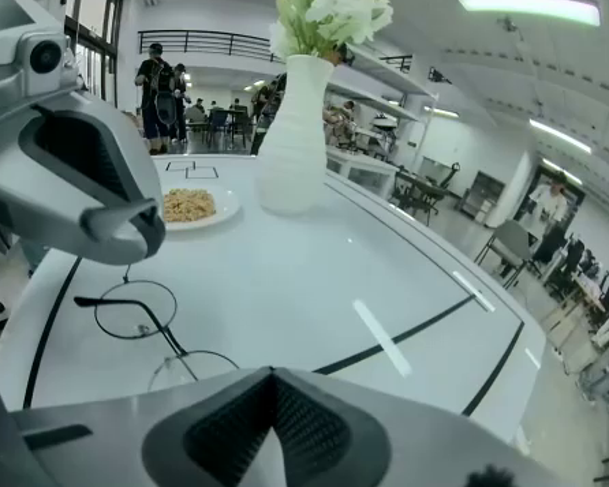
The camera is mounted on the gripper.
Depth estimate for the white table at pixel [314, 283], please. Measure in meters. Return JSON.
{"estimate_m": 0.187}
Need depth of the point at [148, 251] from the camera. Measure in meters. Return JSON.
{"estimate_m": 0.074}
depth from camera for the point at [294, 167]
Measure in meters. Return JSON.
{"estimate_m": 0.256}
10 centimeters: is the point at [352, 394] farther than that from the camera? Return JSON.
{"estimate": false}
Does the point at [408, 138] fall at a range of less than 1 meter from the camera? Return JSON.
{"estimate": false}
